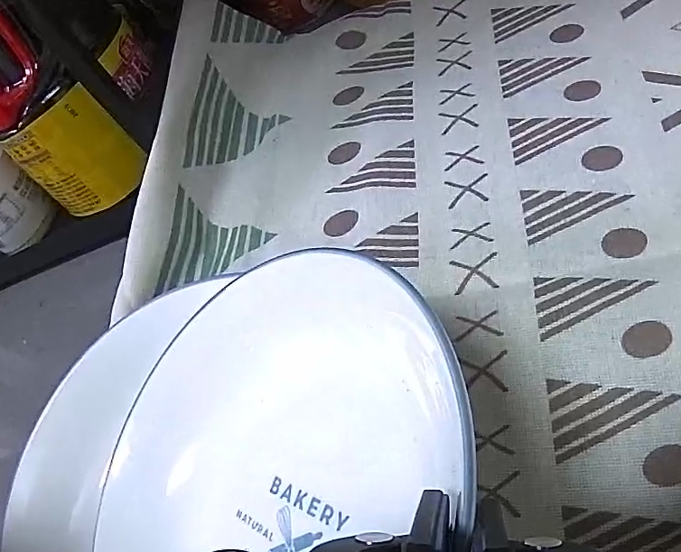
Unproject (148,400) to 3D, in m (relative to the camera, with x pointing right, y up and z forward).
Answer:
(-0.071, -0.043, 0.238)

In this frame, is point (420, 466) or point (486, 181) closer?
point (420, 466)

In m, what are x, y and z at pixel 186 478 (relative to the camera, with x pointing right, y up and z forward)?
(-0.055, -0.068, 0.223)

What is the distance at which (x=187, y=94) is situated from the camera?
0.347 meters

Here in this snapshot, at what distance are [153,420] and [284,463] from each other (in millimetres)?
61

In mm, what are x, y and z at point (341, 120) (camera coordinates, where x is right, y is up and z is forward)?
(-1, 83, 353)

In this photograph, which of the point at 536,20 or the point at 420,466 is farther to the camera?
the point at 536,20

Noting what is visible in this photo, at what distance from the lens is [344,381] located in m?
0.194

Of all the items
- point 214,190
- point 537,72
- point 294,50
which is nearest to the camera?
point 537,72

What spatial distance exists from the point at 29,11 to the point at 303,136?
161mm

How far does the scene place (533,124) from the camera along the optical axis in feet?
0.961

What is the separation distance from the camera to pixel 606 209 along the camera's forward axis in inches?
9.89

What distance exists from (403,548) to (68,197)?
12.68 inches

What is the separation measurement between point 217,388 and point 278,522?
0.052m

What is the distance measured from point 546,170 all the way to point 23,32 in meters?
0.268

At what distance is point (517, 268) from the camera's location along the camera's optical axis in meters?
0.254

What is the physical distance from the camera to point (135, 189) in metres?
0.365

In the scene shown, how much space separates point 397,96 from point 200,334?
6.92 inches

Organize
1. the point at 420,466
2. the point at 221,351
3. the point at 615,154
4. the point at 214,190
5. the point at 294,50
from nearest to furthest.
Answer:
the point at 420,466, the point at 221,351, the point at 615,154, the point at 214,190, the point at 294,50

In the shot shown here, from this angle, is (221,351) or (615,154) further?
(615,154)

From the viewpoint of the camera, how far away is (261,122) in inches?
14.91

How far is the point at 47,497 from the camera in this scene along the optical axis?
23.9cm

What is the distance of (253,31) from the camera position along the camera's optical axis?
1.283 ft
